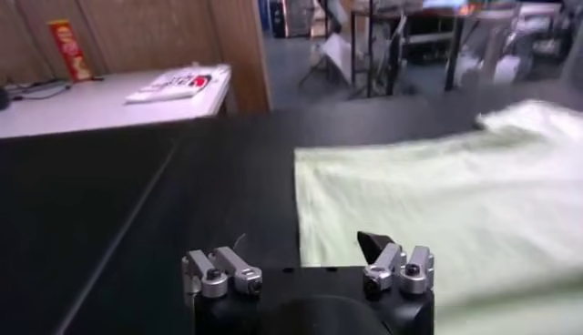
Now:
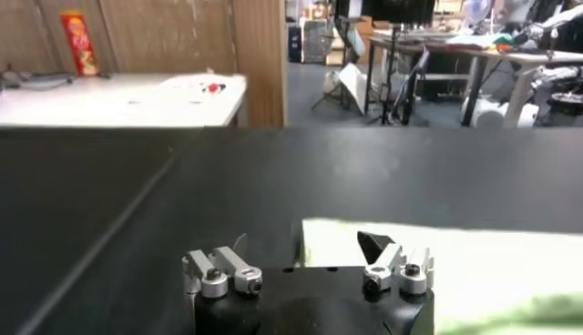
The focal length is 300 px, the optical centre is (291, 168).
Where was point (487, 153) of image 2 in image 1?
[433, 116]
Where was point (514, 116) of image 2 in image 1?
[489, 74]
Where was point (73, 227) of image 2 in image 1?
[107, 207]
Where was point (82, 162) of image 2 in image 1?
[100, 159]
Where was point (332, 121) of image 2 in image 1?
[319, 97]
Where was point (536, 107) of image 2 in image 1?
[517, 61]
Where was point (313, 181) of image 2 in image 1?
[288, 154]
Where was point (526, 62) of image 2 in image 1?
[495, 19]
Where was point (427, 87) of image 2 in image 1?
[412, 50]
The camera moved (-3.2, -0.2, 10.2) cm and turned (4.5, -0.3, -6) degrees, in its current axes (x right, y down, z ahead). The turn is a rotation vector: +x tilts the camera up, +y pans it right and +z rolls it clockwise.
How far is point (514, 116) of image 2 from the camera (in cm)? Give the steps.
Same point in image 1: (489, 74)
Lens distortion: small
With the camera's turn undone = (489, 74) rotated by (-4.5, 0.3, 6) degrees = (495, 120)
Parallax in x = 495 − 514 = -19 px
Pixels from centre = 495 − 291 = 204 px
Depth = (focal length × move right − pixels from centre × move ahead) ÷ parallax = (300 × (-3.2) − 204 × 10.2) ÷ (-19) = (-960 − 2080.8) ÷ (-19) = -3040.8 ÷ (-19) = 160.0 cm
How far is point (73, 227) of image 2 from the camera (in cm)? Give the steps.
Same point in image 1: (107, 207)
Lens distortion: small
With the camera's turn undone = (107, 207) rotated by (-4.5, 0.3, 6) degrees = (103, 211)
Parallax in x = 103 − 73 = 30 px
Pixels from centre = 103 − 291 = -188 px
Depth = (focal length × move right − pixels from centre × move ahead) ÷ parallax = (300 × (-3.2) − (-188) × 10.2) ÷ 30 = (-960 − (-1917.6)) ÷ 30 = 957.6 ÷ 30 = 31.9 cm
